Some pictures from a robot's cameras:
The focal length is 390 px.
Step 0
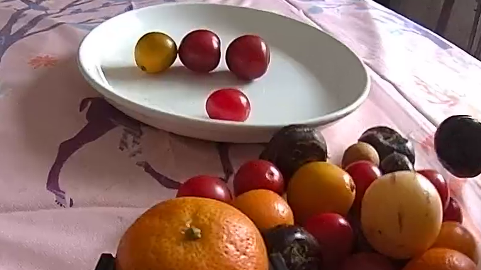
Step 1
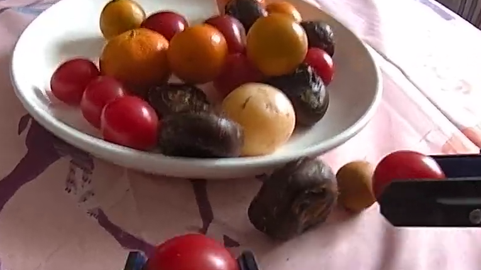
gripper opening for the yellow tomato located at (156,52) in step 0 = 0.038 m
